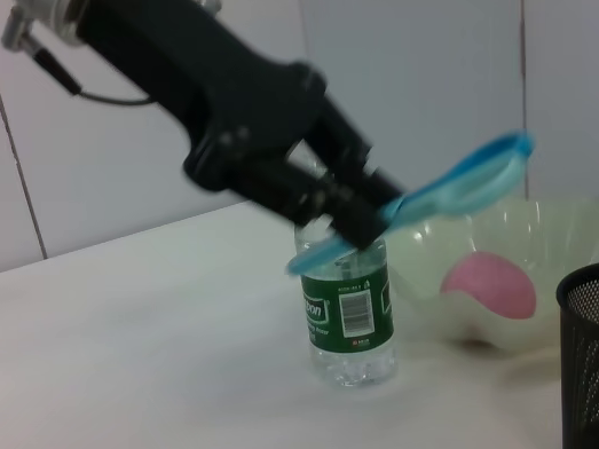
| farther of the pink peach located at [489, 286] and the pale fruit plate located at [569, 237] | The pale fruit plate. |
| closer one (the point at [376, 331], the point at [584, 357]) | The point at [584, 357]. |
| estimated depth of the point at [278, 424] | 17.6 inches. |
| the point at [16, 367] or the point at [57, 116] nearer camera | The point at [16, 367]. |
